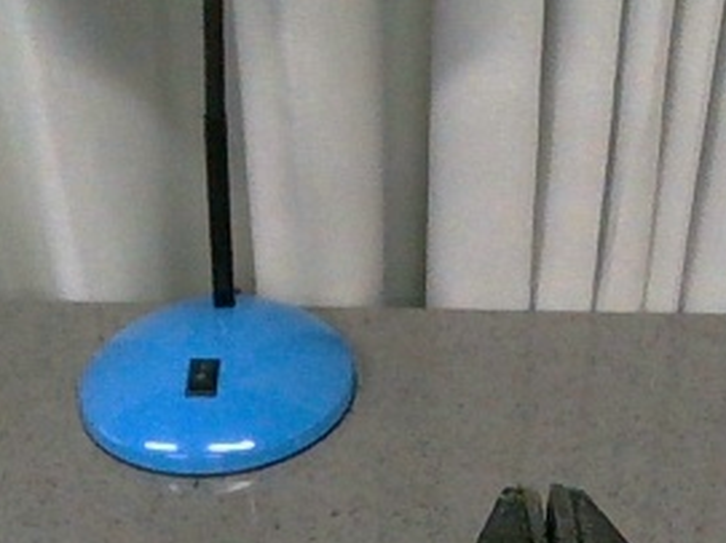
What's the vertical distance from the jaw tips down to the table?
0.262 m
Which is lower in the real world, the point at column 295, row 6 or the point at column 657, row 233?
The point at column 657, row 233
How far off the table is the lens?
0.333 m
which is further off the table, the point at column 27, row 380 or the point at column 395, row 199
The point at column 395, row 199
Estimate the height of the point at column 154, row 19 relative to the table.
0.159 m
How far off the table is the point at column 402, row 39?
0.155 m
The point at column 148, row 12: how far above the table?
0.164 m
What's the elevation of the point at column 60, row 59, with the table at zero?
0.150 m
